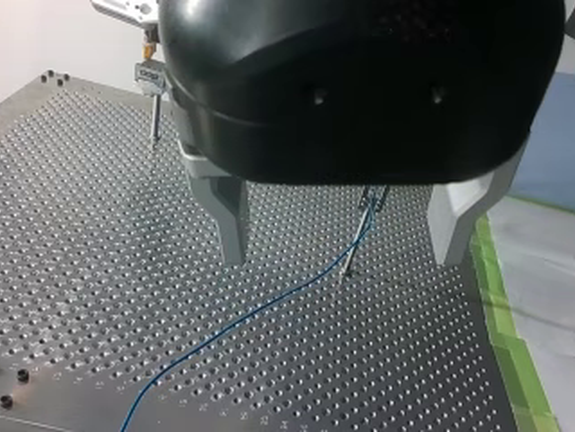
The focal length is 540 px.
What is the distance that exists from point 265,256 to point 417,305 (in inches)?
8.42

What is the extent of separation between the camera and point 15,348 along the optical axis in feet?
1.733

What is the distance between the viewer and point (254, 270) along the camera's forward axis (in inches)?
27.75

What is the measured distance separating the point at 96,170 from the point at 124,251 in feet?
0.637

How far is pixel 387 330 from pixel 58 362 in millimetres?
370

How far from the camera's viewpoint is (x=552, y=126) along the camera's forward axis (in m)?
1.284

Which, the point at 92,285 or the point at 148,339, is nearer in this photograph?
the point at 148,339

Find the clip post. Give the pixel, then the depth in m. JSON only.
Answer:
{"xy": [155, 116], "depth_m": 0.913}

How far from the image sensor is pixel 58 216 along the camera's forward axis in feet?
2.318

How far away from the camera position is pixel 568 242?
3.184ft

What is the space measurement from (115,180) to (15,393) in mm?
378

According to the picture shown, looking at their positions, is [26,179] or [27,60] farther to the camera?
[27,60]

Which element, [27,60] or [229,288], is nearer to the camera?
[229,288]

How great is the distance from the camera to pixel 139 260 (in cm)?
67.4

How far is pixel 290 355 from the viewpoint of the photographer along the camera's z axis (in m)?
0.598

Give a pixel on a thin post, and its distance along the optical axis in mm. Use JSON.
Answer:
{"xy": [358, 231], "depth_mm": 794}

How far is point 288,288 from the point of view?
69.1 centimetres

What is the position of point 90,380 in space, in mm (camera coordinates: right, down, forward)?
(-186, 155, 517)

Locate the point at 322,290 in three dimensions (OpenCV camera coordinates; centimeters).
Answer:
(4.5, 9.7, 70.3)
